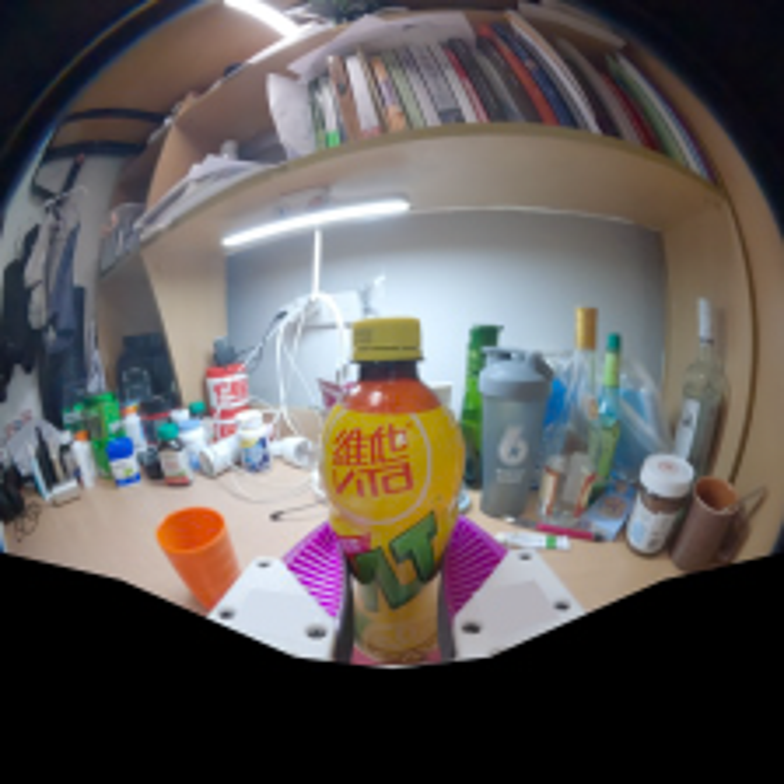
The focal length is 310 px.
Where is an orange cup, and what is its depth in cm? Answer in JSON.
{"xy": [197, 554], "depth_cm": 16.9}
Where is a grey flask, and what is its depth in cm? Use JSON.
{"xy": [516, 428], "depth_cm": 32.8}
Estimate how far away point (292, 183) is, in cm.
32.4
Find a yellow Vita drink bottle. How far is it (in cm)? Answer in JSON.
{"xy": [390, 474], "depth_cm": 9.2}
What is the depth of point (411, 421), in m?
0.095
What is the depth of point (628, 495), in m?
0.323
